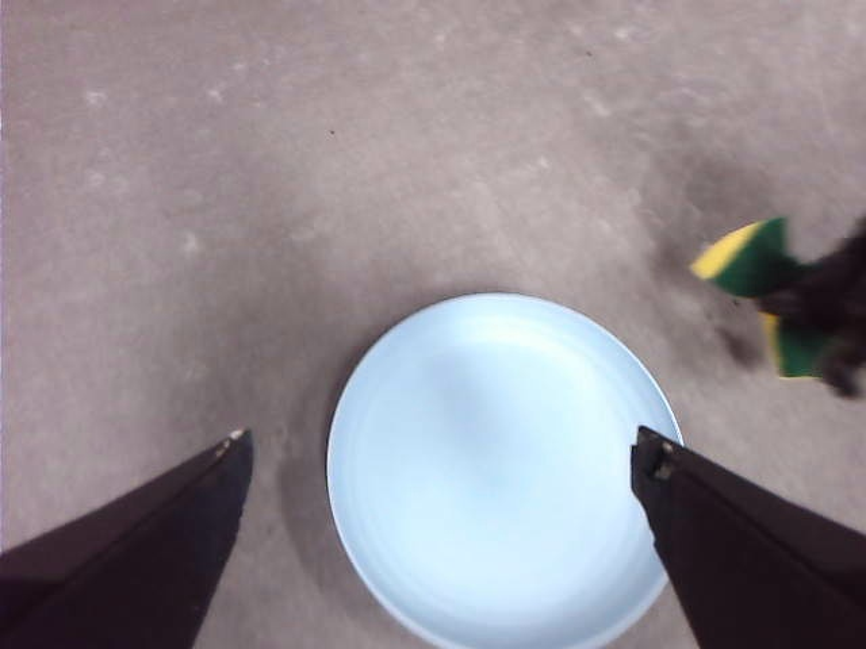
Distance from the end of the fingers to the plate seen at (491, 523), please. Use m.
0.229 m
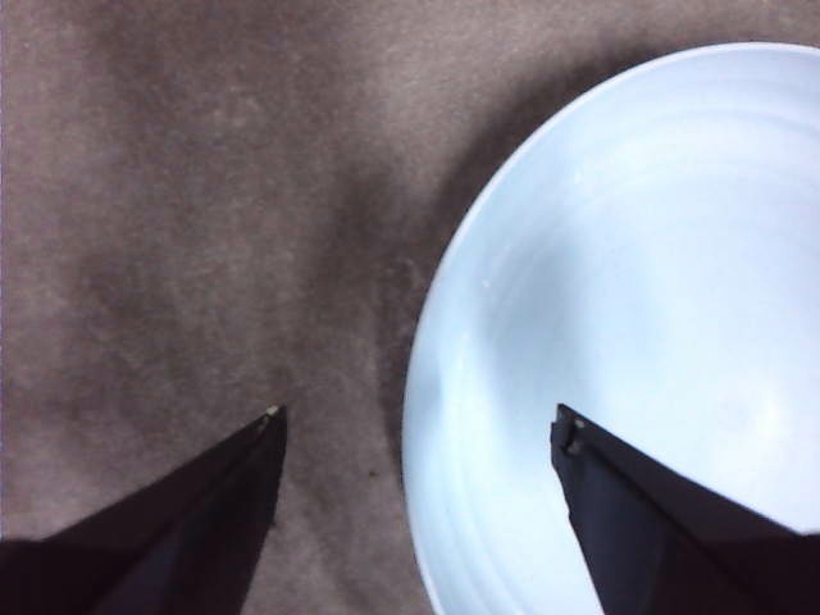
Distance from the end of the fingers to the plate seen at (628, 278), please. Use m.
0.080 m
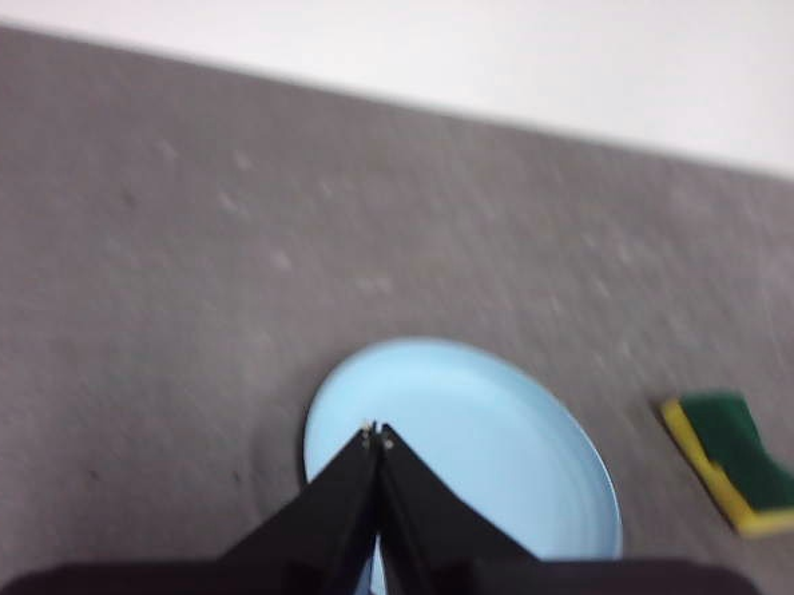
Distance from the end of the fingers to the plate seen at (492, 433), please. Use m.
0.299 m
